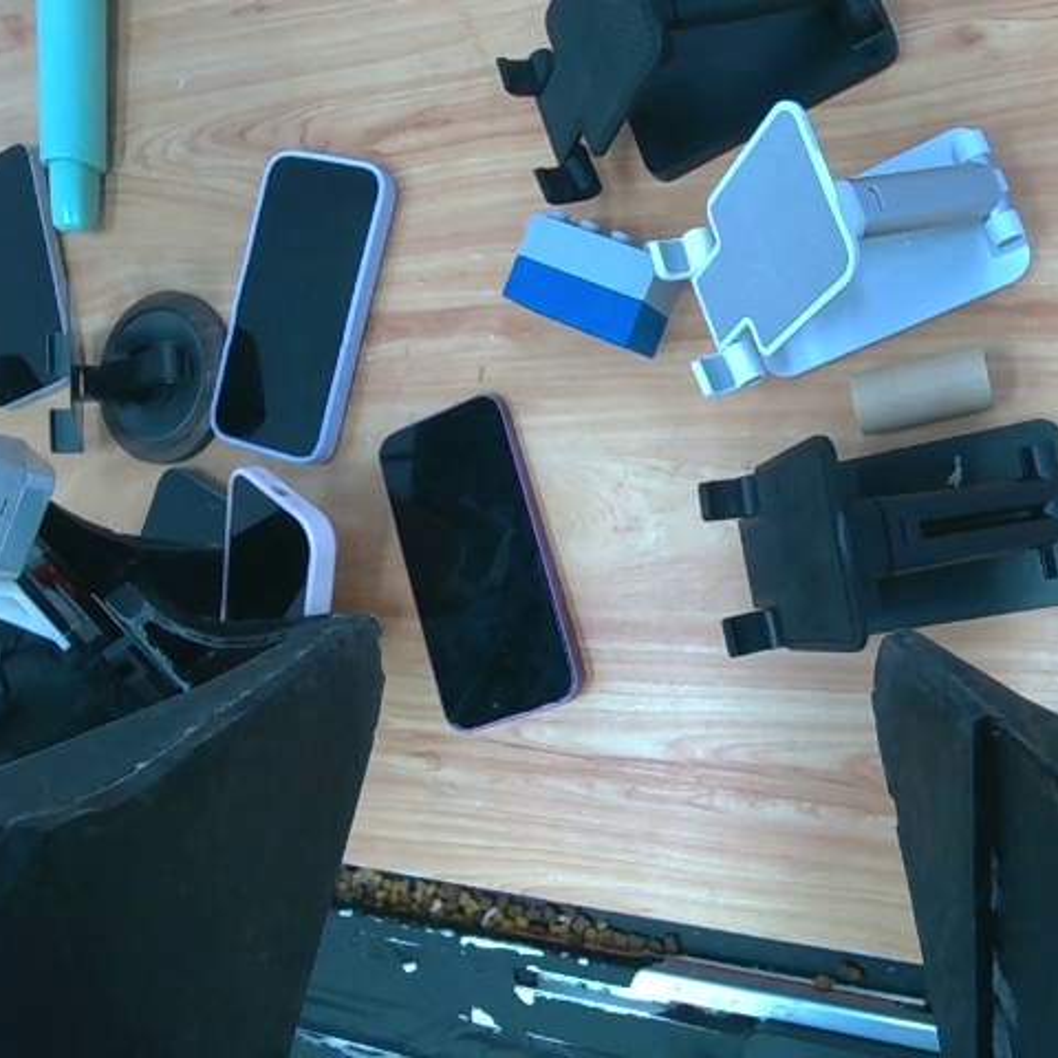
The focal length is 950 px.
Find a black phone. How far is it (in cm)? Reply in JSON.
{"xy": [5, 232], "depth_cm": 55.0}
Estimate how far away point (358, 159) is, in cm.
46.1
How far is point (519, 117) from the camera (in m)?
0.442
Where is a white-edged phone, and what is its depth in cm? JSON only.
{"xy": [276, 541], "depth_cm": 41.2}
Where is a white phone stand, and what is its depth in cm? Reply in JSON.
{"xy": [829, 263], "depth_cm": 30.2}
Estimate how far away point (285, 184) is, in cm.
47.4
